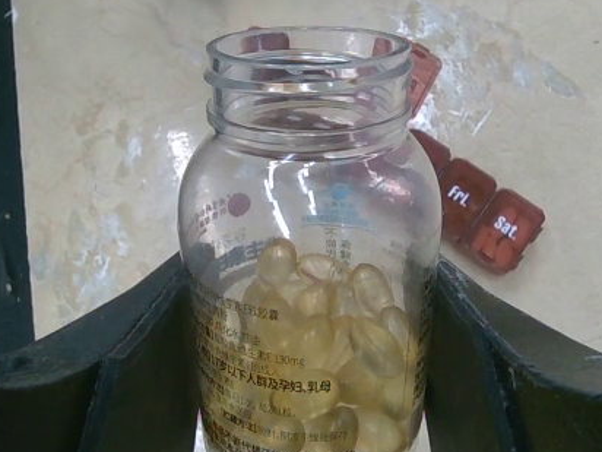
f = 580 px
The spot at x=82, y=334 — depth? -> 0.089 m
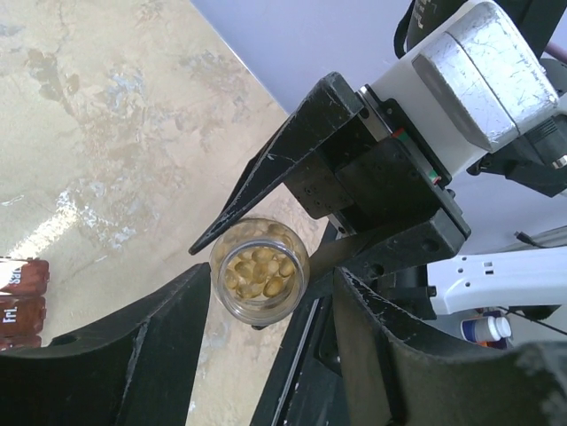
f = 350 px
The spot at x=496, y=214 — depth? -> 0.656 m
